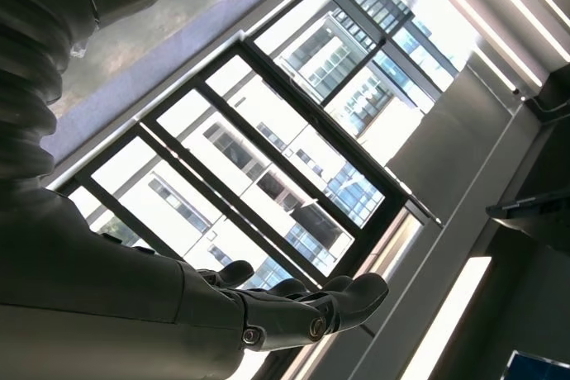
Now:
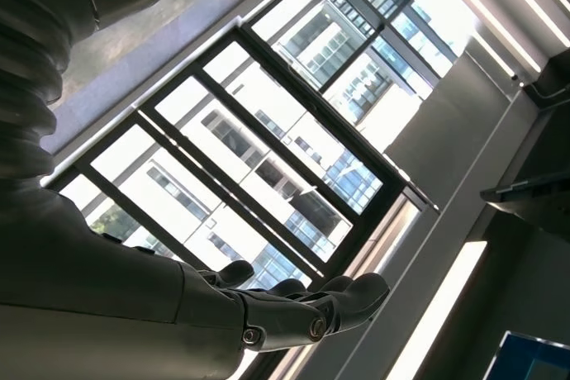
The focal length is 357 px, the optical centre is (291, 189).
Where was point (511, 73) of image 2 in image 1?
[513, 88]
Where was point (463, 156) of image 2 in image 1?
[466, 170]
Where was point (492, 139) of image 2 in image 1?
[494, 152]
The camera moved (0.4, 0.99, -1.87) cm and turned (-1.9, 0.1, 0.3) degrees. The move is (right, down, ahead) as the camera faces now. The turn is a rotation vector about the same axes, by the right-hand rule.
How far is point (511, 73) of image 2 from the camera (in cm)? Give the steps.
In image 1: (513, 88)
Lens distortion: small
Without the rotation = (513, 88) rotated by (1.9, -0.1, -0.3) degrees = (514, 74)
Shift in x = 514 − 511 = 3 px, too small to triangulate
Estimated depth ≈ 343.2 cm
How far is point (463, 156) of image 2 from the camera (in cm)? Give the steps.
In image 1: (466, 170)
Lens distortion: small
Without the rotation = (466, 170) rotated by (1.9, -0.1, -0.3) degrees = (466, 157)
Shift in x = 466 − 463 = 3 px, too small to triangulate
Estimated depth ≈ 310.9 cm
